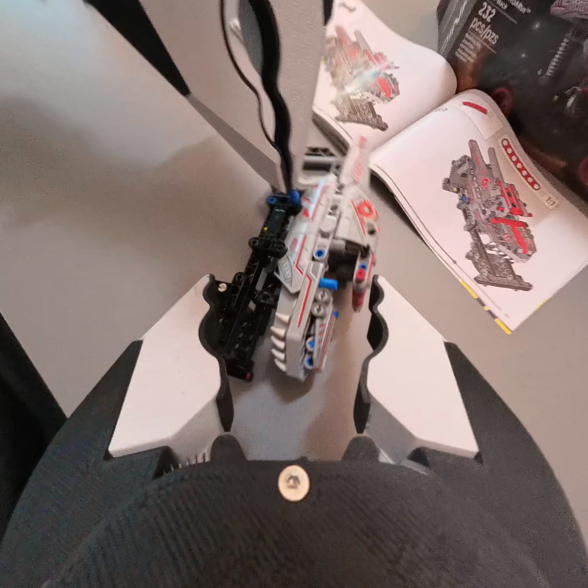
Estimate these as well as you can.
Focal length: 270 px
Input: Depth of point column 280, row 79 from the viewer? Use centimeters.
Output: That's 10.5cm.
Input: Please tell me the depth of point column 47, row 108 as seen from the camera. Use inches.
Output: Somewhere near 9.7in.
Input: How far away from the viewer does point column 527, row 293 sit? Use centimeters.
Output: Somewhere near 21.9cm.
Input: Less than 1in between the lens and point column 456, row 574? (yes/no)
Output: No
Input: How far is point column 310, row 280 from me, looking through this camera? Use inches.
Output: That's 5.6in.
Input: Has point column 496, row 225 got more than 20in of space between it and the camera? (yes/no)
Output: No
